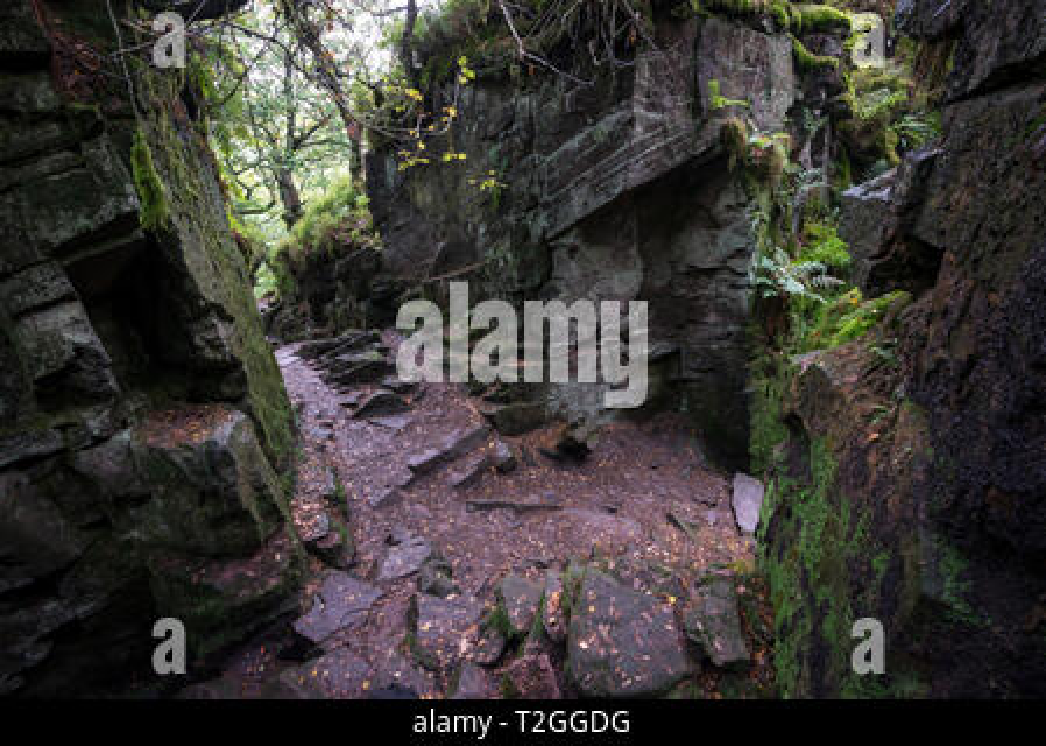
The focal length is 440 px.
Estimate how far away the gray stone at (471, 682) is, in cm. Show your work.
Opposite edges: (449, 692), (492, 692)
Actual size ≈ 29.4 cm
Size in pixels = 492 - 449 = 43 px
Depth = focal length · actual size / size in pixels = 440 · 29.4 / 43 = 300.8 cm
